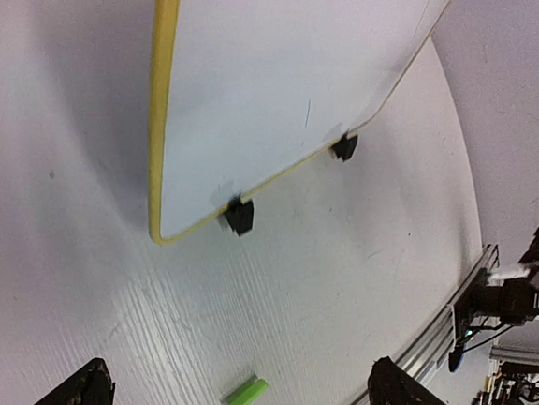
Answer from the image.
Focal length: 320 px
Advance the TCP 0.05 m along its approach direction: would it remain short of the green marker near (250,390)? Yes.
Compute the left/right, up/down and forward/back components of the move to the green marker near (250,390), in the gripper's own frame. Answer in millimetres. It's 5 mm to the right, 162 mm down and 101 mm forward in the gripper's frame.
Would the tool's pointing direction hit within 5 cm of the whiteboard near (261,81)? No.
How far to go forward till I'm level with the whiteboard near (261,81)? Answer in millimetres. The whiteboard near (261,81): 88 mm.
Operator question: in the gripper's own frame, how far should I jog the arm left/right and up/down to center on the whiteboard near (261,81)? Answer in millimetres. In gripper coordinates, pointing the fingers straight at the whiteboard near (261,81) calls for a shift of 7 mm to the right and 84 mm up.
